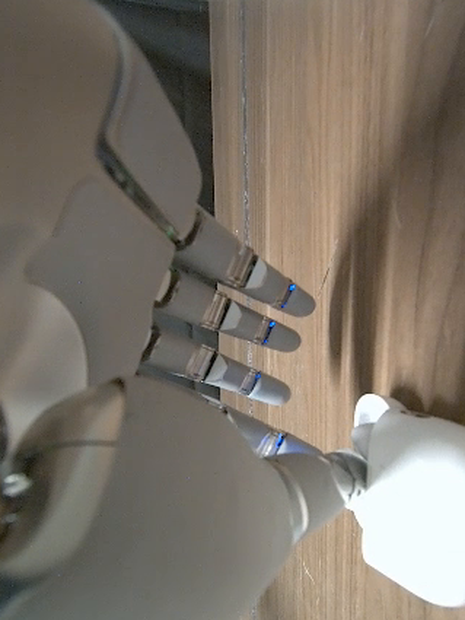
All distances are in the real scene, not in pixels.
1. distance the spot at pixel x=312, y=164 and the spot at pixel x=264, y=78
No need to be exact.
The straight-line distance between the spot at pixel x=312, y=164 and the spot at pixel x=264, y=78 is 15 cm.
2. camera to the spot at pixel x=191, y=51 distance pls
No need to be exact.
The spot at pixel x=191, y=51 appears at a camera distance of 67 cm.
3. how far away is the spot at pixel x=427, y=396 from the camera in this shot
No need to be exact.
The image puts the spot at pixel x=427, y=396 at a depth of 12 cm.
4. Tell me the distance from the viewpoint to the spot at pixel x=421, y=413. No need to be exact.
The image puts the spot at pixel x=421, y=413 at a depth of 12 cm.
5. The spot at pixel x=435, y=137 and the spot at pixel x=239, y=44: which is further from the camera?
Of the two, the spot at pixel x=435, y=137 and the spot at pixel x=239, y=44, the farther is the spot at pixel x=239, y=44.
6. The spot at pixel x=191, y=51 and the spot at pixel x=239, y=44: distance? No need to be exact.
A straight line from the spot at pixel x=191, y=51 to the spot at pixel x=239, y=44 would be 33 cm long.
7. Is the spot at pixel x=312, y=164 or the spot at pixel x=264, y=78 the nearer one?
Of the spot at pixel x=264, y=78 and the spot at pixel x=312, y=164, the one nearer the lens is the spot at pixel x=312, y=164.
